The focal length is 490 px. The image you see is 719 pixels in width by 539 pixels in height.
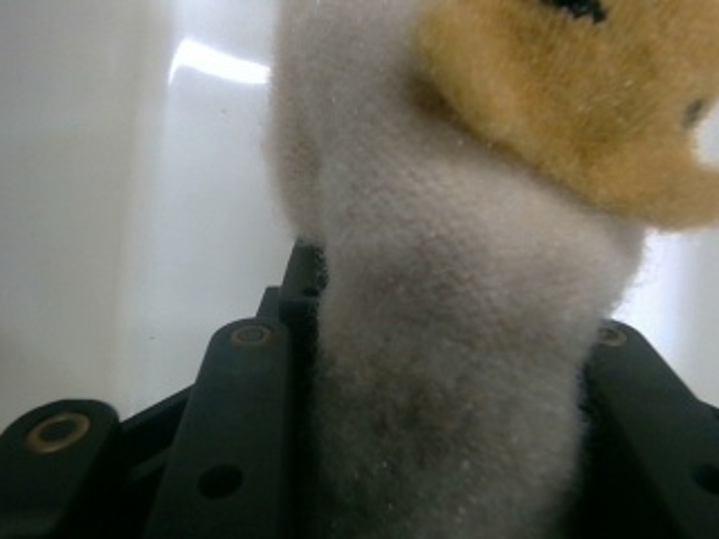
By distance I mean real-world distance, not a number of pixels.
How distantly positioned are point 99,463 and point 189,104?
11.0 cm

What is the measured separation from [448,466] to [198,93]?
123mm

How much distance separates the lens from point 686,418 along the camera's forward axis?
61 millimetres

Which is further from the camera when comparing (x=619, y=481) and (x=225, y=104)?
(x=225, y=104)

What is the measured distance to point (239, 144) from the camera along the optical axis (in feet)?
0.47

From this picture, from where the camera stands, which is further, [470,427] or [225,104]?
[225,104]

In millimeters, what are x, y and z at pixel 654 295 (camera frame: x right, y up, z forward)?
(106, -9, 172)

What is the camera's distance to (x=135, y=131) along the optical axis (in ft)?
0.45

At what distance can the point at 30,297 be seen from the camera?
13.2 cm

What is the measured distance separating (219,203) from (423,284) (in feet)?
0.31

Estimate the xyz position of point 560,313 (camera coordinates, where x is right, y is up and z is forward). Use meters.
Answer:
(0.026, -0.006, 0.063)

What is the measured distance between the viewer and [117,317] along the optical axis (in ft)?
0.45

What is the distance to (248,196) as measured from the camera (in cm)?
14.4

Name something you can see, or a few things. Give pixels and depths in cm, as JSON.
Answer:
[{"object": "plush toy", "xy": [452, 337], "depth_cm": 6.3}]

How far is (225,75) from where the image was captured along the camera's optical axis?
0.14 meters

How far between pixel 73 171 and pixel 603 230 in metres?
0.13

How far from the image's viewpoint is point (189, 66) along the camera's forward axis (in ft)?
0.46
